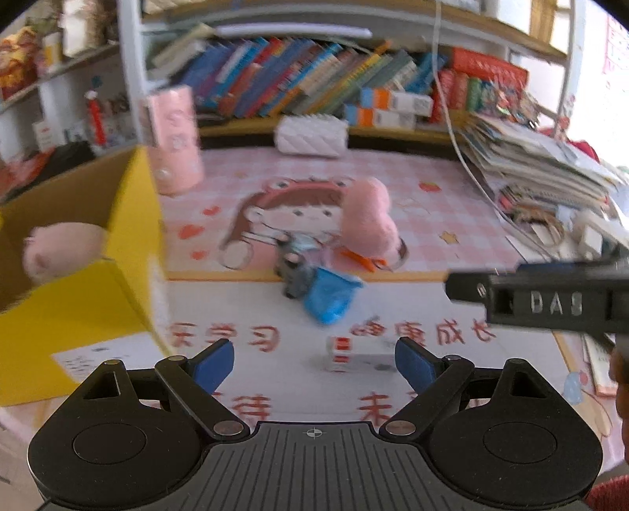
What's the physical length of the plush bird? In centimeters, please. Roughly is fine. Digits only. 8
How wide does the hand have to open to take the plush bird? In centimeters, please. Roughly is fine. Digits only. 5
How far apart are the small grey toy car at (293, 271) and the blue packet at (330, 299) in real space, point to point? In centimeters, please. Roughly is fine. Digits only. 4
